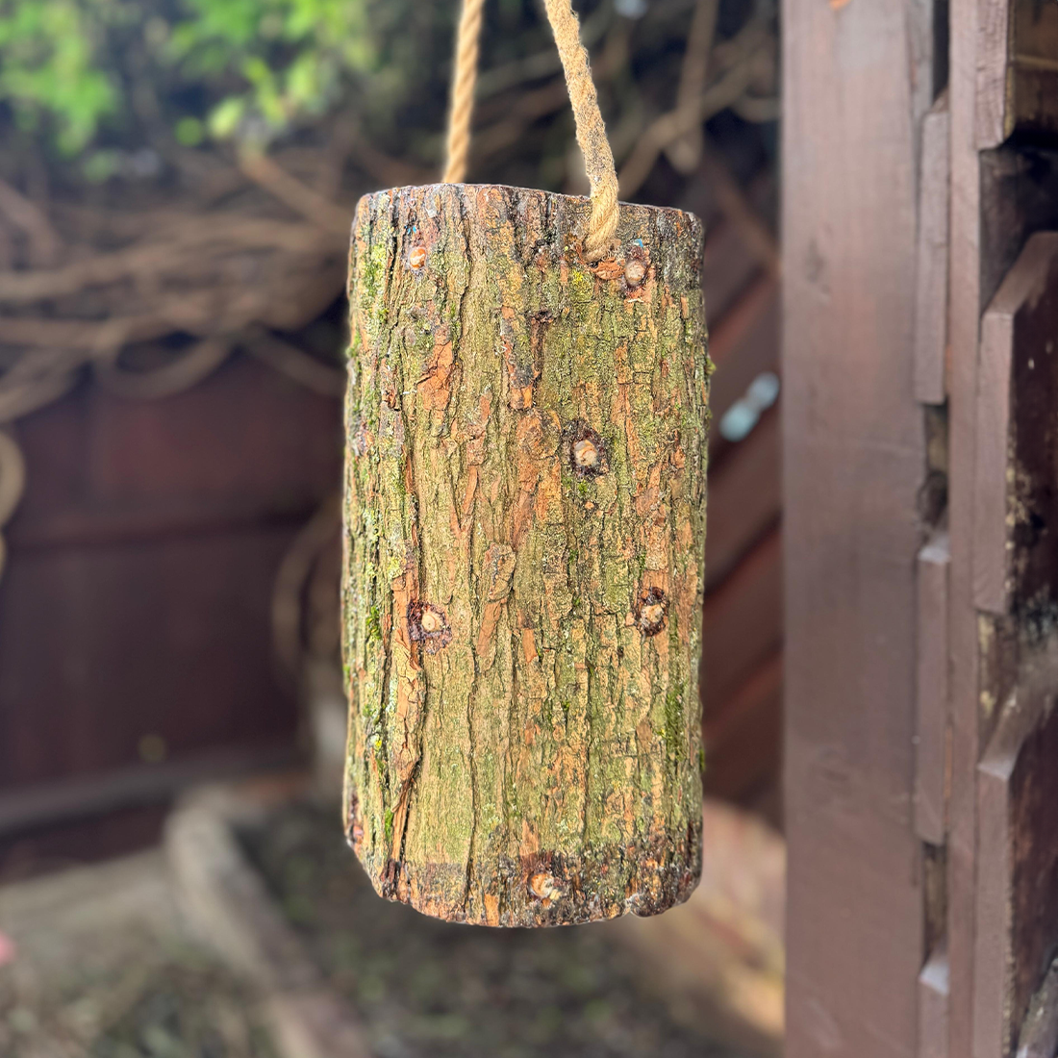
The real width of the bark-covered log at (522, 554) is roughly 9.6cm.
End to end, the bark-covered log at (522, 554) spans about 20.0cm.
